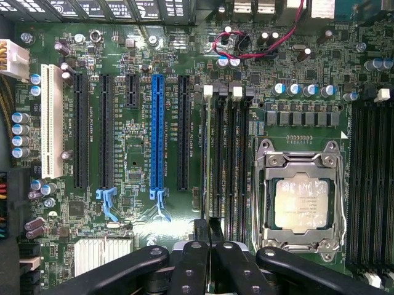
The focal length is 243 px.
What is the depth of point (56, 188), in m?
0.195
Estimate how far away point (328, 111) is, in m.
0.199
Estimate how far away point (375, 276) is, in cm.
19.0
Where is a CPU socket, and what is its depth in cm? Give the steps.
Location: (300, 197)
Opposite edges: (297, 251), (300, 152)
Size in pixels = √((300 - 297)² + (251 - 152)²) = 99 px
Actual size ≈ 8.3 cm
Distance = focal length · actual size / size in pixels = 243 · 8.3 / 99 = 20.4 cm
